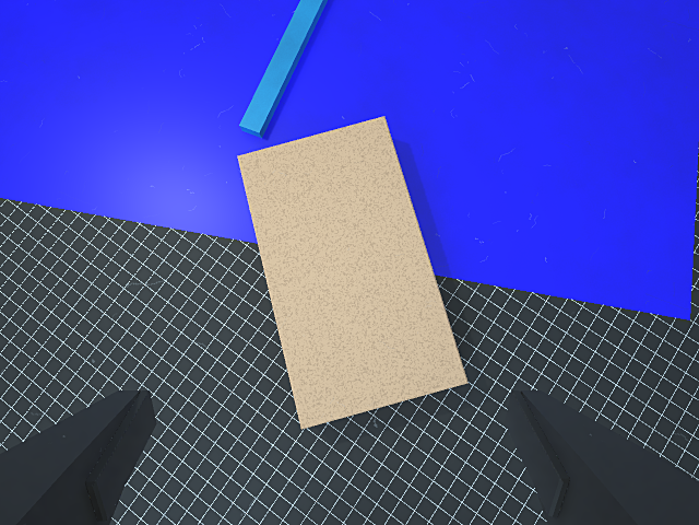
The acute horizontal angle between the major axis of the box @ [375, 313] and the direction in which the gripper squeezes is 75 degrees.
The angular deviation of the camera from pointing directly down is 11 degrees.
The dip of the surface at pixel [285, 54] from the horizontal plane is 0 degrees.
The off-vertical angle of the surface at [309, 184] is 90 degrees.
